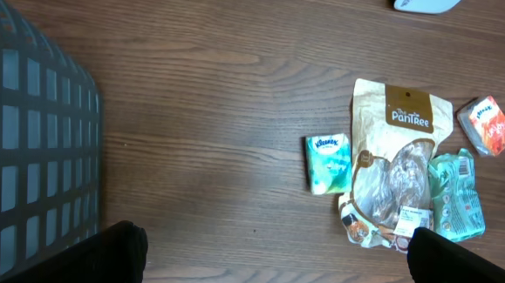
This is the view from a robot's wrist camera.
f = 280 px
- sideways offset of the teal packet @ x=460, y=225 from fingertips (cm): right 25.5
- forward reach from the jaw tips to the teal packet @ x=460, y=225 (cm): 22.4
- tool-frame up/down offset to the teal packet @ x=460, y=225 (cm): down 20.5
